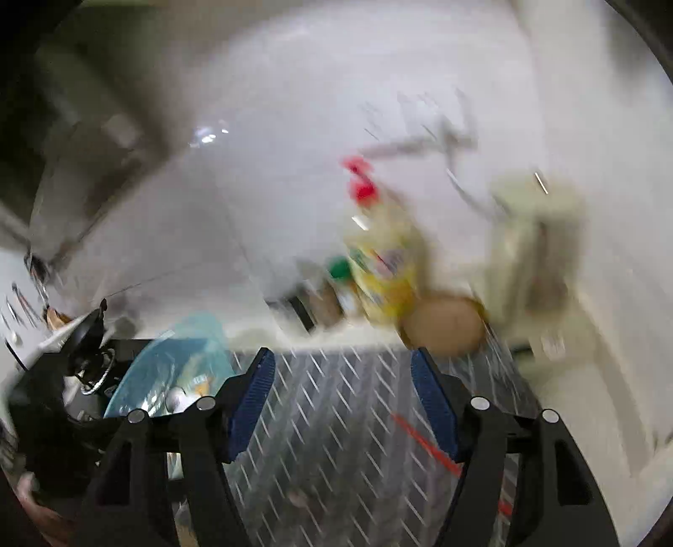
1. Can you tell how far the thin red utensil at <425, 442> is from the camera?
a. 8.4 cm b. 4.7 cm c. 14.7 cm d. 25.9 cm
d
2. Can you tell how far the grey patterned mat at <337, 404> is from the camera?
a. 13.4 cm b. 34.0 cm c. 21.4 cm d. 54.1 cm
b
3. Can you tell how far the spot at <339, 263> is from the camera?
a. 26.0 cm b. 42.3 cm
b
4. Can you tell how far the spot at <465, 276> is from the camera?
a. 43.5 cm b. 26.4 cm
a
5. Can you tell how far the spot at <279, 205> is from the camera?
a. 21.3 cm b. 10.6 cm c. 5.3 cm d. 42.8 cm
d
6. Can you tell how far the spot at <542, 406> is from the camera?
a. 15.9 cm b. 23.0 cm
b
